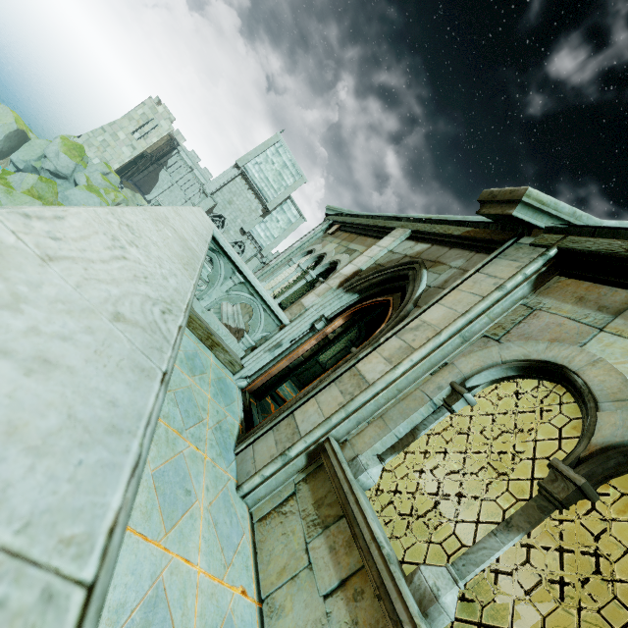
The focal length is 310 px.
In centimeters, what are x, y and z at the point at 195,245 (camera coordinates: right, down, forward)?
(-67, -39, 178)

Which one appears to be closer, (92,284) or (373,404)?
(92,284)

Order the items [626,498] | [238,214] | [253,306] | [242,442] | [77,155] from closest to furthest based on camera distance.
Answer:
1. [242,442]
2. [253,306]
3. [626,498]
4. [238,214]
5. [77,155]

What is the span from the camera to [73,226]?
23.7 inches

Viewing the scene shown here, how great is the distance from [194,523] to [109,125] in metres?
59.0

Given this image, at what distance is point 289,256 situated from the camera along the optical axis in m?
9.41

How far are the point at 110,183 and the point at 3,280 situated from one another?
57016 mm

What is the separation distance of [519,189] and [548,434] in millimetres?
14025

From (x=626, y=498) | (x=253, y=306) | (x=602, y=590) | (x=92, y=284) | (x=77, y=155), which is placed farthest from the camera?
(x=77, y=155)

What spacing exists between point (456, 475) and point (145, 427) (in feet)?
57.1

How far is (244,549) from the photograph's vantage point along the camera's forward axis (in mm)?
2566

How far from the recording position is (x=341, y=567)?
2166 millimetres

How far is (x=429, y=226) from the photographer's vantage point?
519 cm

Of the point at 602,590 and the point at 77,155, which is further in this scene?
the point at 77,155

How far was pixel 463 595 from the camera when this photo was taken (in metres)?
1.82

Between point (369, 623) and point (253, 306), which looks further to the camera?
point (253, 306)

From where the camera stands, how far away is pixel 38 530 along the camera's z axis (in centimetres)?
23

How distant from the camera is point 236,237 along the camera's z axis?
32.7 meters

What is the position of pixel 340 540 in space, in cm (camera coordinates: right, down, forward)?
(19, 167, 231)

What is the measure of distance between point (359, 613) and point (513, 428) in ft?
48.5

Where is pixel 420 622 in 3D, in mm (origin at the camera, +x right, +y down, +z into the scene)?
(559, 1619, 1647)

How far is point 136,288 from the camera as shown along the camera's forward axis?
67 cm

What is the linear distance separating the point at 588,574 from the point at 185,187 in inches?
2764
